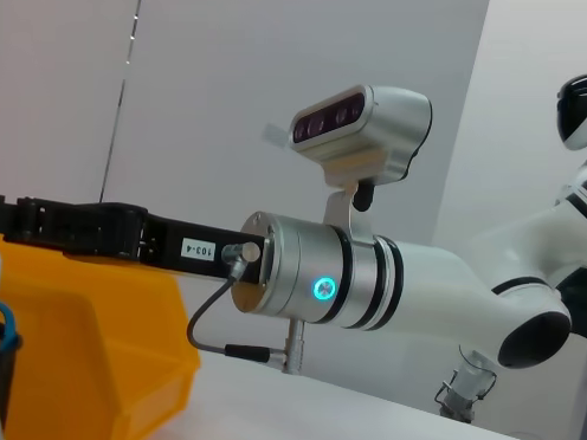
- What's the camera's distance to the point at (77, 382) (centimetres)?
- Roughly 42.6 cm.
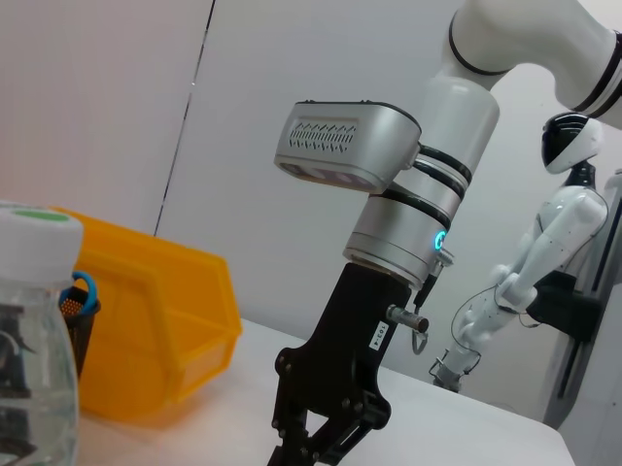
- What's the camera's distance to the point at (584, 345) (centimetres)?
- Roughly 184.1 cm.
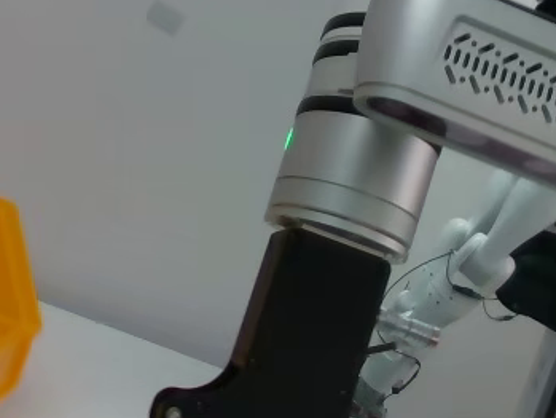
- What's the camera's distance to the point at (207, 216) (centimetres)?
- Roughly 80.8 cm.
